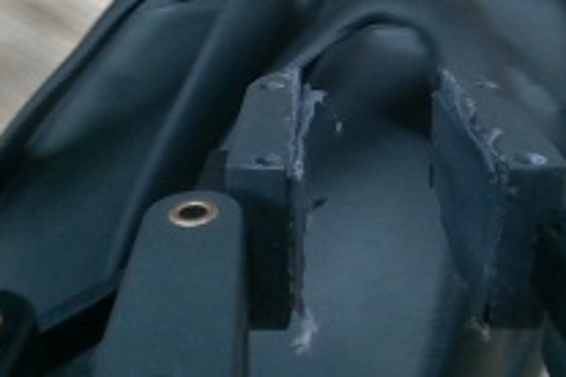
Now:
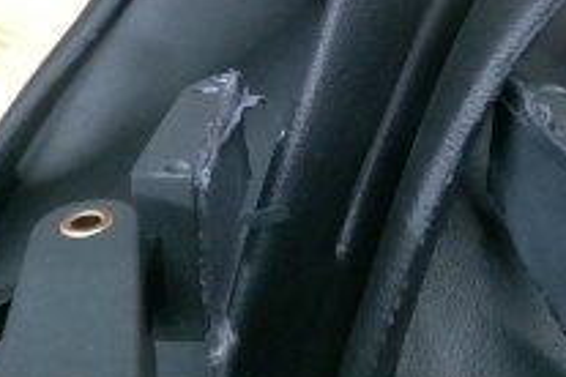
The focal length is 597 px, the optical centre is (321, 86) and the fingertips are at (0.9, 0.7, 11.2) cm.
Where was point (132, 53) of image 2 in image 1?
[105, 79]
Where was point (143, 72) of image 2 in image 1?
[113, 91]
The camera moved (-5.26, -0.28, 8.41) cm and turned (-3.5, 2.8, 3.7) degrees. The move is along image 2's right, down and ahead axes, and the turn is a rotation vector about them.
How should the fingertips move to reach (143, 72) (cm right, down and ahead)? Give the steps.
Match in image 1: (113, 91)
Lens distortion: small
Corrected for the turn = (113, 91) rotated by (3.5, -2.8, -3.7) degrees = (79, 69)
Disparity in x = 79 - 143 = -64 px
Pixels from centre = 79 - 321 = -242 px
Depth = (focal length * move right - pixels from centre * move ahead) / disparity = (597 * (-5.26) - (-242) * 8.41) / (-64) = (-3140.22 - (-2035.22)) / (-64) = -1105 / (-64) = 17.3 cm
Right of the camera = (x - centre x) * depth / focal length = (143 - 321) * 17.3 / 597 = -5.2 cm
Down from the camera = (y - centre y) * depth / focal length = (72 - 86) * 17.3 / 597 = -0.4 cm
From the fingertips = (right, down, depth) - fingertips = (-5.2, -0.4, 17.3) - (0.9, 0.7, 11.2) = (-6.1, -1.1, 6.1) cm
If I closed now, would that point be between the fingertips? no
